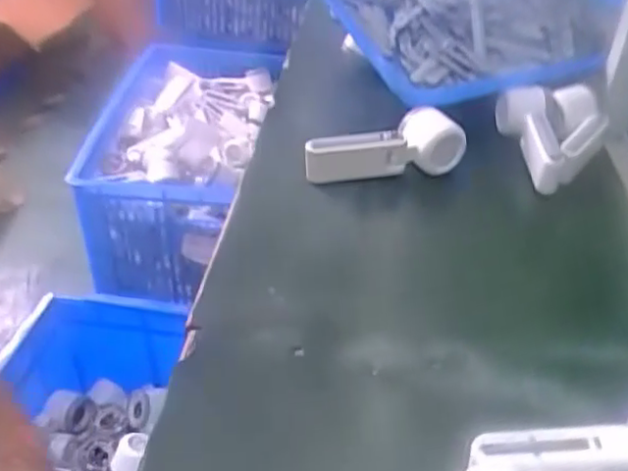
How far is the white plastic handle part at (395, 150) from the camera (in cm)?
67.6
